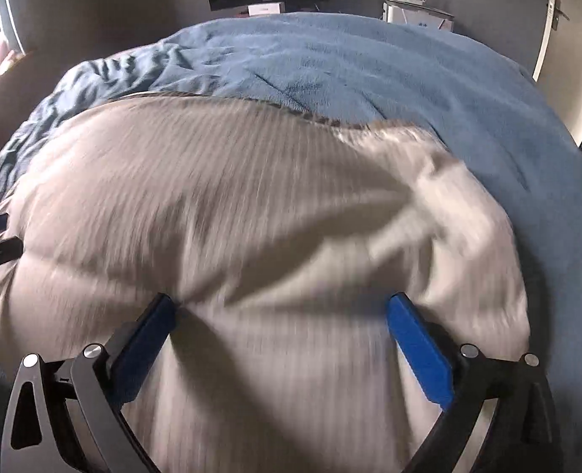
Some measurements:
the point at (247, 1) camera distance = 102.2 centimeters
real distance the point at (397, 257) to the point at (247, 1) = 164.9 centimeters
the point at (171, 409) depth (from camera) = 8.2 centimeters
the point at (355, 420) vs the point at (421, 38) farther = the point at (421, 38)
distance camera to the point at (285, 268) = 11.5 centimeters
